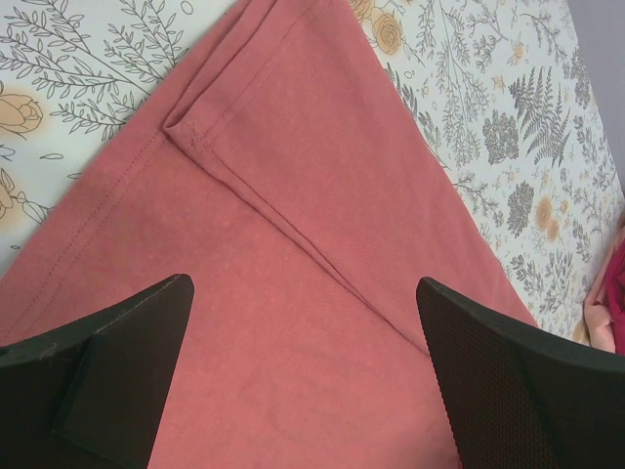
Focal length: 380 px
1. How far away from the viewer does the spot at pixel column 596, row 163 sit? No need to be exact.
about 529 mm
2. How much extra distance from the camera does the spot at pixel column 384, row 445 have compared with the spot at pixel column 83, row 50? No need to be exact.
about 177 mm
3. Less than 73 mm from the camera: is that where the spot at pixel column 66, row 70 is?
no
